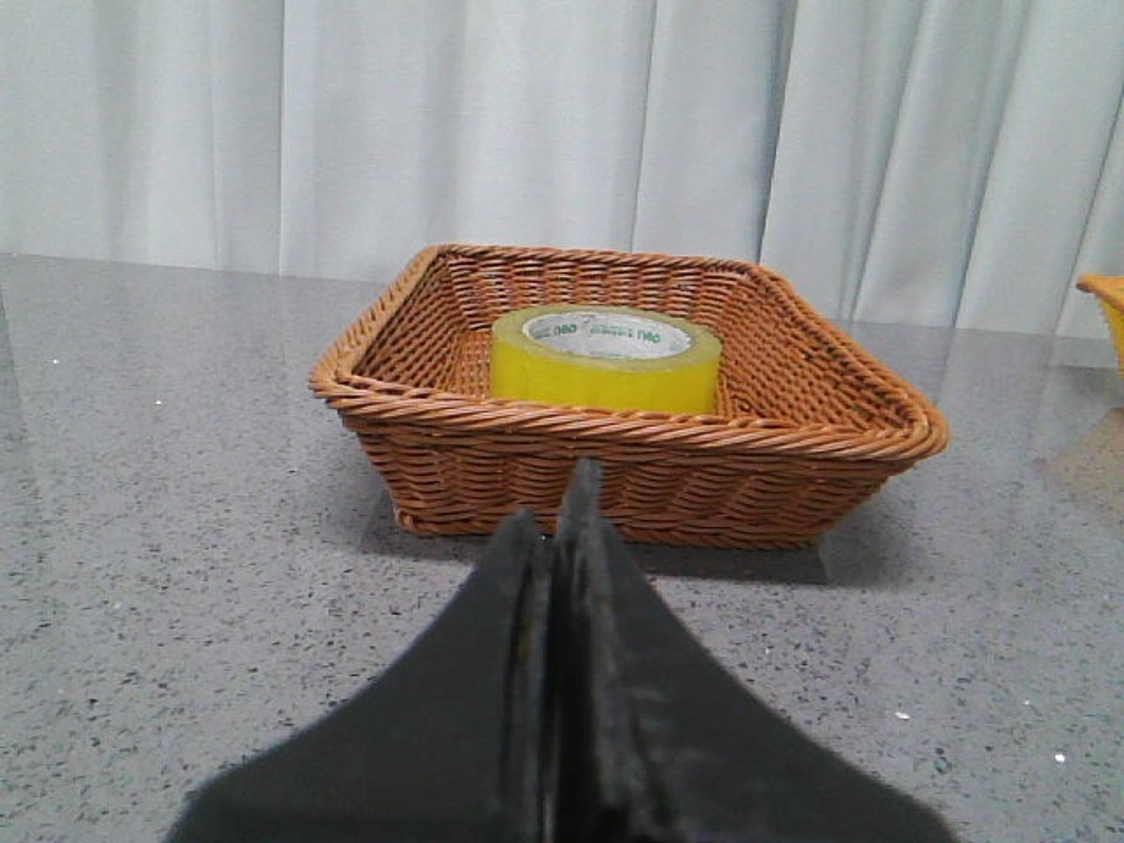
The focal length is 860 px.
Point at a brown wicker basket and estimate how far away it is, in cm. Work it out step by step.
Position in the image: (705, 483)
Edge pixels: (311, 382), (937, 411)
Apparent size = √((937 - 311)² + (411 - 382)²) = 627 px
Physical size ≈ 23.8 cm
Distance from the camera = focal length × physical size / apparent size = 860 × 23.8 / 627 = 32.6 cm
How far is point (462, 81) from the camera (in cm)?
72.9
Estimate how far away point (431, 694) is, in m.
0.07
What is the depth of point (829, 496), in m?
0.32
